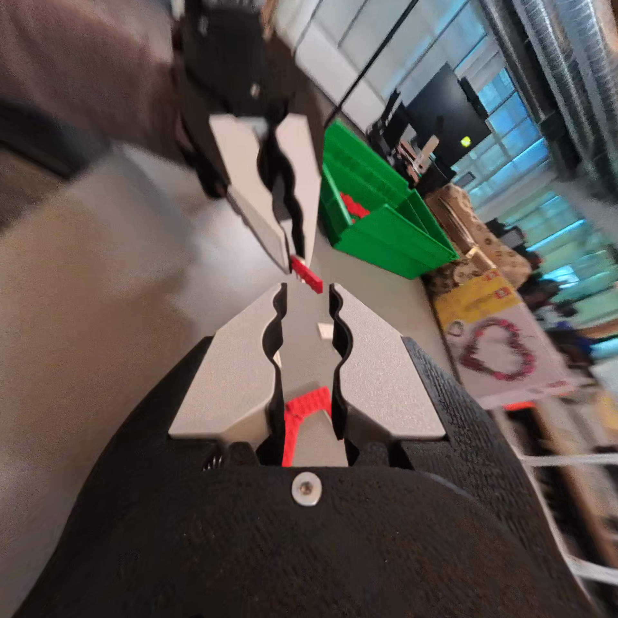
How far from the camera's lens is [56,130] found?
0.710 ft

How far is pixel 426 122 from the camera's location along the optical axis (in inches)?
193.21

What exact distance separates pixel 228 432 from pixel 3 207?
23.3cm

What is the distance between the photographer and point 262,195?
163 millimetres

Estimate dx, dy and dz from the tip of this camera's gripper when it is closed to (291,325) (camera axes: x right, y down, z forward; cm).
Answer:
(-1.7, 3.1, 11.1)

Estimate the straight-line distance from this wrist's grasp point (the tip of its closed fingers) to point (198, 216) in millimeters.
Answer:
171

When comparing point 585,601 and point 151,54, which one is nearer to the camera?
point 585,601

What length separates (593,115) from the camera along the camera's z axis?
4351 mm

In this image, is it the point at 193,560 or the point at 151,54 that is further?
the point at 151,54

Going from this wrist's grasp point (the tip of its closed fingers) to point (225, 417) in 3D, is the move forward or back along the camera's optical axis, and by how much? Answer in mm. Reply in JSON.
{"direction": "back", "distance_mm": 86}

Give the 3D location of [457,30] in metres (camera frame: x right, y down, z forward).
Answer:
(2.777, -5.209, 4.848)

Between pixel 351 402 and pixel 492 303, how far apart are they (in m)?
0.539

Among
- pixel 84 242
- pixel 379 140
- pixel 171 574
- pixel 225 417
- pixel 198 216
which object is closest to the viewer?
pixel 171 574

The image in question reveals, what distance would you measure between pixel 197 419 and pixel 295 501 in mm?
33

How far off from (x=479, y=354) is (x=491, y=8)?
694.2cm

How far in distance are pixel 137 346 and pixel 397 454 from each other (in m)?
0.165

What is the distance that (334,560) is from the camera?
4.2cm

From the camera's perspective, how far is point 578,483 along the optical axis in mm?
1115

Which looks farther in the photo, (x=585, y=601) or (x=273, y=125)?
(x=273, y=125)

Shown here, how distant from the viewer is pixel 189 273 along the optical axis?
217 mm

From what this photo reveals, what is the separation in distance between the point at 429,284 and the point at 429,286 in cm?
1.5

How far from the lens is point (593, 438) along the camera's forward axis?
3.707m

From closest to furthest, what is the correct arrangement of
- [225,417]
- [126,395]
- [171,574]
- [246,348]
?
[171,574], [225,417], [246,348], [126,395]

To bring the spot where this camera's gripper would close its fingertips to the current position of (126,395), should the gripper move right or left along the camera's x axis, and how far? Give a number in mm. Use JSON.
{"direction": "left", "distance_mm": 104}

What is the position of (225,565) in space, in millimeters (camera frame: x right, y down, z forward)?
(-13, 41, 41)

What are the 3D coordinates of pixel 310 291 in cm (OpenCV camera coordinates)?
(0.2, -2.2, 31.6)

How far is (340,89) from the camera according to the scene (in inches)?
193.56
